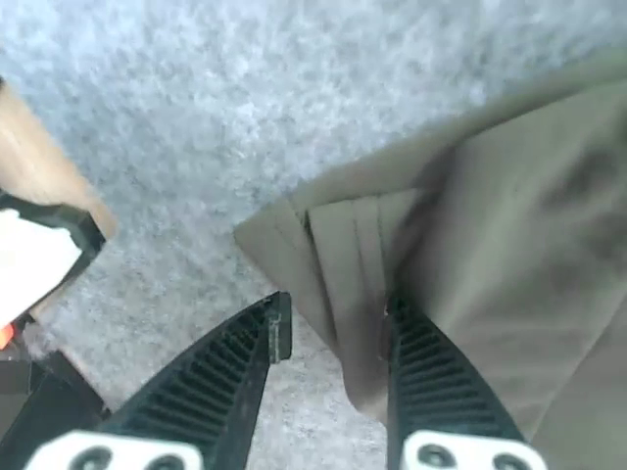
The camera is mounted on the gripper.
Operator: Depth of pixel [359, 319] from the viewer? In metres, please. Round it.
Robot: 0.14 m.
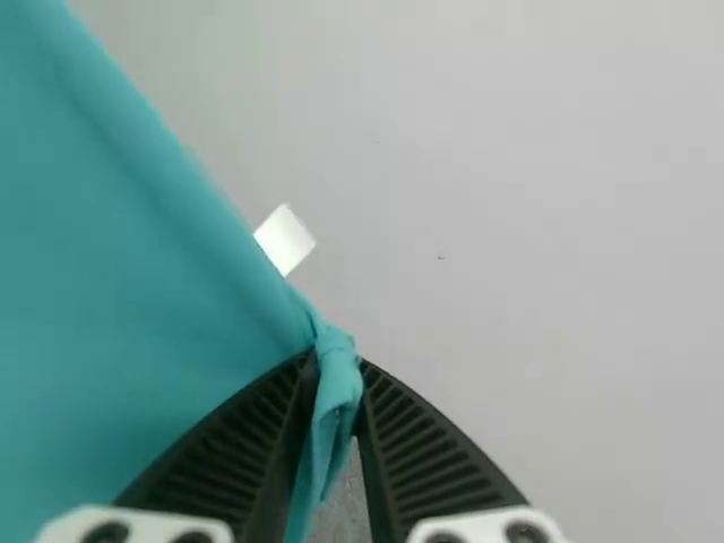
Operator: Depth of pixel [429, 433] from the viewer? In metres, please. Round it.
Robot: 0.09 m.
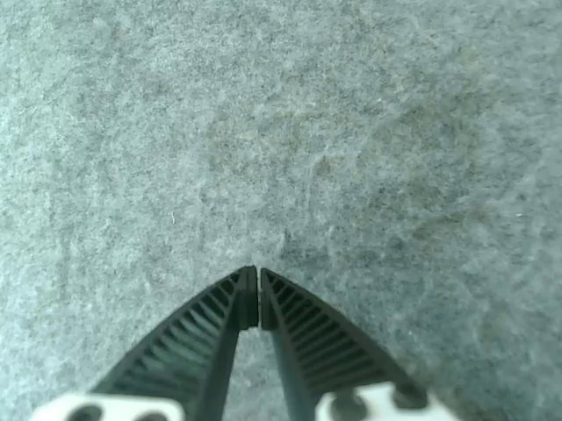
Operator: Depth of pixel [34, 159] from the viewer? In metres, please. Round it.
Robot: 0.19 m.
